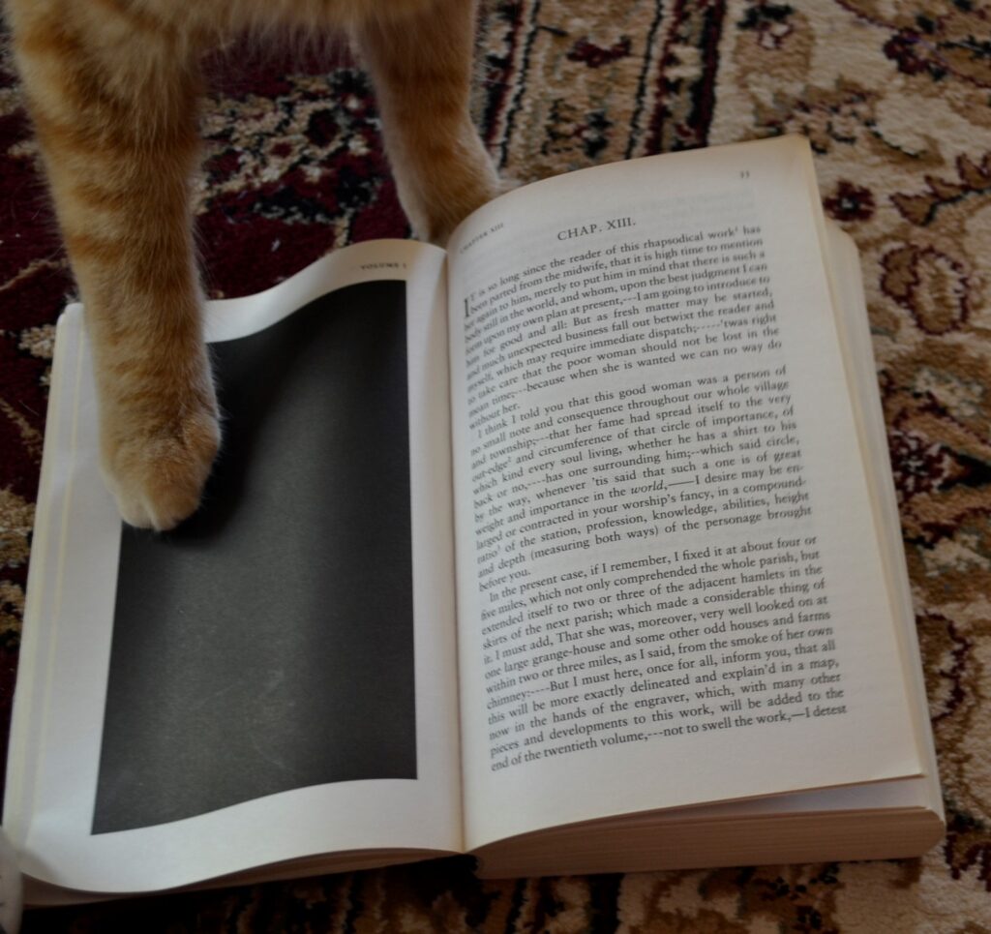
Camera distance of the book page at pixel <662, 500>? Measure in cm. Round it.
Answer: 46
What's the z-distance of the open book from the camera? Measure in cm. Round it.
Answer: 46
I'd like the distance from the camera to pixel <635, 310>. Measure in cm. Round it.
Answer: 48
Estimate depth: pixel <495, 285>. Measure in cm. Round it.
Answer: 50
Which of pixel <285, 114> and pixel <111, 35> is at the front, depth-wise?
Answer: pixel <111, 35>
